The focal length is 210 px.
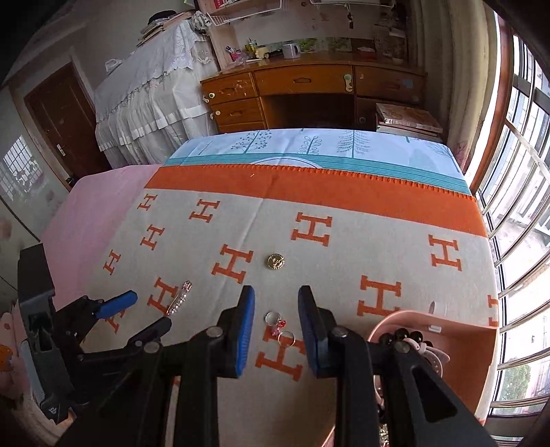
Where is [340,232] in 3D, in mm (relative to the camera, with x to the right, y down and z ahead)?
(77, -5, 243)

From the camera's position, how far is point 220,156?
1.342 ft

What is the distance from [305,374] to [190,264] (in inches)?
7.68

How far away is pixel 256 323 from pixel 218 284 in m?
0.067

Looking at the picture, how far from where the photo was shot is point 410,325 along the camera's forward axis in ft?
0.479

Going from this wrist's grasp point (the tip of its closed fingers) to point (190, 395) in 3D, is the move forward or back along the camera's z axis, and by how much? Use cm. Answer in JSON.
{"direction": "back", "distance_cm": 8.5}

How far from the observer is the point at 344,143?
13.81 inches

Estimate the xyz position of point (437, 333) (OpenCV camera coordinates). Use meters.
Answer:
(0.149, 0.089, 0.136)

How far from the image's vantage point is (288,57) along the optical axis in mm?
797

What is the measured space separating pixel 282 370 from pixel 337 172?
275mm

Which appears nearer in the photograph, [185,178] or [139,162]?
[185,178]

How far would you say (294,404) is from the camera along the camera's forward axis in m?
0.147

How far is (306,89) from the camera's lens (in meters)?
0.826

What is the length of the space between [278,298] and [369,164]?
253 millimetres

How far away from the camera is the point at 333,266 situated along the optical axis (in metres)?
0.221

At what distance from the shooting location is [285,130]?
422mm

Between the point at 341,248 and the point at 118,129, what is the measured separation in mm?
1977

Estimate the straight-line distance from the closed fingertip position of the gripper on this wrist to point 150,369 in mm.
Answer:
89

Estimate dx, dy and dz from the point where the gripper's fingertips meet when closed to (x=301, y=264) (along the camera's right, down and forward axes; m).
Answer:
(0.028, -0.006, 0.102)

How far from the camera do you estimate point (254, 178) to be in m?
0.336

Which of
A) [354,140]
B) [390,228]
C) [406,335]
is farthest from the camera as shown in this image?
[354,140]

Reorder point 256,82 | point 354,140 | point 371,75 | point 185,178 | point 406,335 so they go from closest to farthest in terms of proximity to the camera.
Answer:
1. point 406,335
2. point 354,140
3. point 185,178
4. point 371,75
5. point 256,82

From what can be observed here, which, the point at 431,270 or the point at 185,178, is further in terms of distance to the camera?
the point at 185,178

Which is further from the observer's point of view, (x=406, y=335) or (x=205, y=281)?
(x=205, y=281)

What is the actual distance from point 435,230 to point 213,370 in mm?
278

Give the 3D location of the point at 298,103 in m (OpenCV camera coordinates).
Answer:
(0.134, -0.771, 1.038)

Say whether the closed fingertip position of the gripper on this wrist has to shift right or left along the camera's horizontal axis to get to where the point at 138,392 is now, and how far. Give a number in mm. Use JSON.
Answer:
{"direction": "left", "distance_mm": 45}
